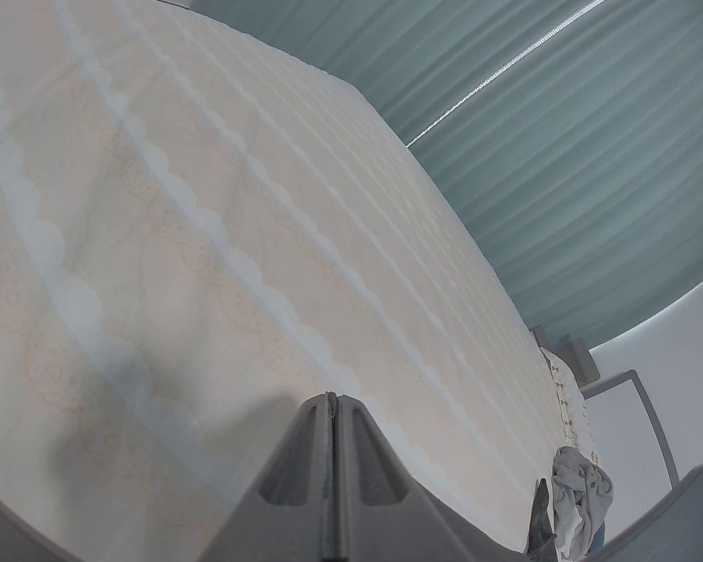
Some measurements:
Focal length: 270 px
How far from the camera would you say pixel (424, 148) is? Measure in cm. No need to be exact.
120 cm
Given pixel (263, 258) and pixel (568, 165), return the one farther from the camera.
Pixel (568, 165)
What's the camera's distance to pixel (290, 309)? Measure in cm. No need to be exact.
15 cm
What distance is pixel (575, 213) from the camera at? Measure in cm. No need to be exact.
111 cm
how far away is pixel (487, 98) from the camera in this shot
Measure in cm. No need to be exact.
100 cm
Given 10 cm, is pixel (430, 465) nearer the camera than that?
No
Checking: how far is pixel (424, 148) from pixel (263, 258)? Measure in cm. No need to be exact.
129 cm
